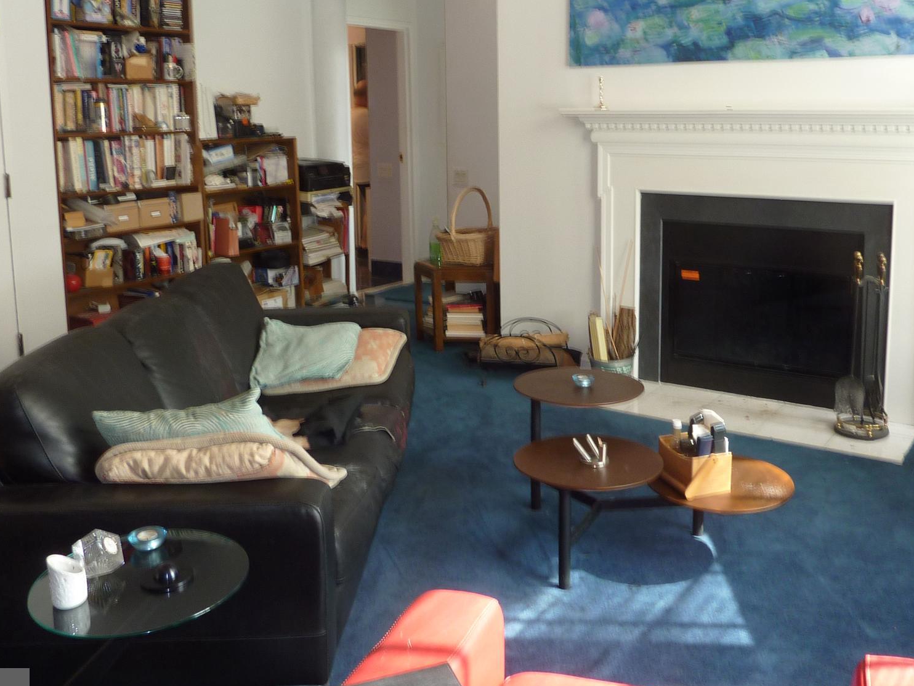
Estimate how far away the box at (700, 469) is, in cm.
289.5
